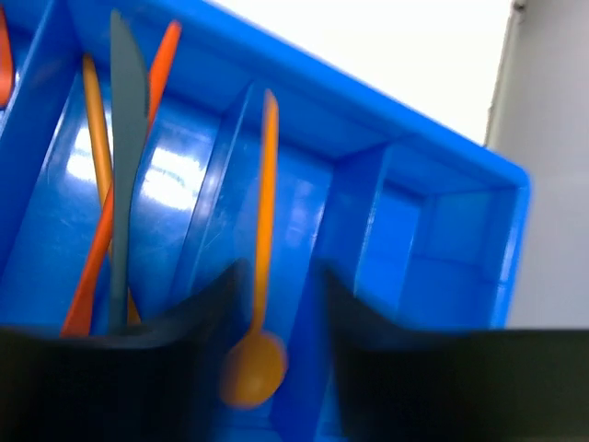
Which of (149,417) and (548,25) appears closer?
(149,417)

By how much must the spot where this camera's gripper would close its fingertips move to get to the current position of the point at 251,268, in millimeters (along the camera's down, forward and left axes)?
(10, 77, 21)

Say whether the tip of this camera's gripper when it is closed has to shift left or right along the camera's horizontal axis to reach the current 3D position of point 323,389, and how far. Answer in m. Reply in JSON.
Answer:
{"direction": "right", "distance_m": 0.021}

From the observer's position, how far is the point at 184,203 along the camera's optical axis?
0.211 meters

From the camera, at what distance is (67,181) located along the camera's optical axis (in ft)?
0.615

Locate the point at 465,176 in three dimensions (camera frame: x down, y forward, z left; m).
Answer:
(-0.030, 0.217, -0.103)

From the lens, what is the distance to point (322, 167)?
0.811 feet

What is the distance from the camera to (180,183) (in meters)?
0.210

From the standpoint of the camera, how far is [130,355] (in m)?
0.072

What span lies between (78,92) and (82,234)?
0.247 ft

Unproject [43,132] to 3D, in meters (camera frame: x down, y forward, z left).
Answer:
(-0.045, 0.171, 0.120)

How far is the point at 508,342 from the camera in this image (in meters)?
0.041

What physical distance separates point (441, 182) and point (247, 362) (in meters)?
0.167

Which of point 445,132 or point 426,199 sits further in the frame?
point 426,199

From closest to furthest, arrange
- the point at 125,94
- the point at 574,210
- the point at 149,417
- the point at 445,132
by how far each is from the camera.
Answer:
1. the point at 149,417
2. the point at 125,94
3. the point at 445,132
4. the point at 574,210

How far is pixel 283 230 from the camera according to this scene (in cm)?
23.6

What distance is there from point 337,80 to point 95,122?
0.128 m

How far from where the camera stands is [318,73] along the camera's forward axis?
156 mm

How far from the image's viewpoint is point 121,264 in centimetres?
16.3

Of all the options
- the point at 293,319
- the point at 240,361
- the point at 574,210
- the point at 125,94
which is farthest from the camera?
the point at 574,210

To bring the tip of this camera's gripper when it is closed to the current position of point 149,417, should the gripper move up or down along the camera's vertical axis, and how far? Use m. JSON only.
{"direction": "down", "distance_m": 0.028}

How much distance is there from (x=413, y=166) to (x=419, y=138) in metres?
0.040

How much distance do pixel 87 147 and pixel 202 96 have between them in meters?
0.067

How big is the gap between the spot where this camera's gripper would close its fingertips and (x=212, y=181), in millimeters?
63

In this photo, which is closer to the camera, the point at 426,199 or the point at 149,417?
the point at 149,417

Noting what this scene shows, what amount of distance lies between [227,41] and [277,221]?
0.116m

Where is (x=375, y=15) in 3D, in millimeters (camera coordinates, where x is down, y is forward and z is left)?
(-160, 270, -61)
